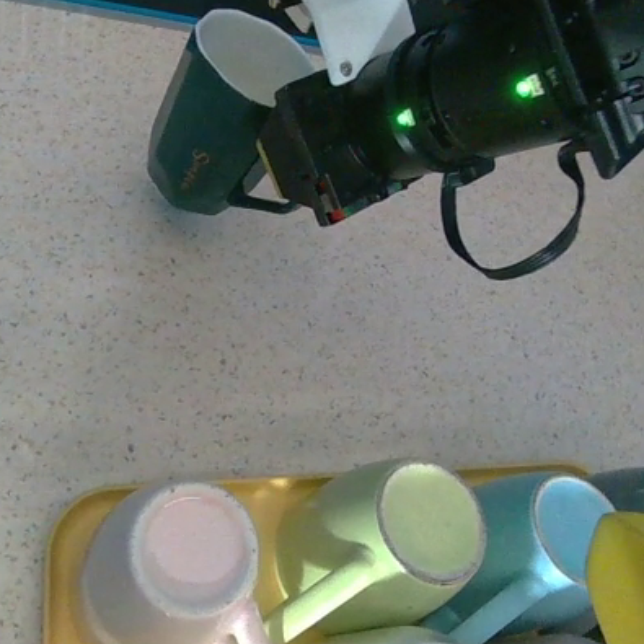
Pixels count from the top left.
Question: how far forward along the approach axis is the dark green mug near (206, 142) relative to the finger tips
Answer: 29.9 cm

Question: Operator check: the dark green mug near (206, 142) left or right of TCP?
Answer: left

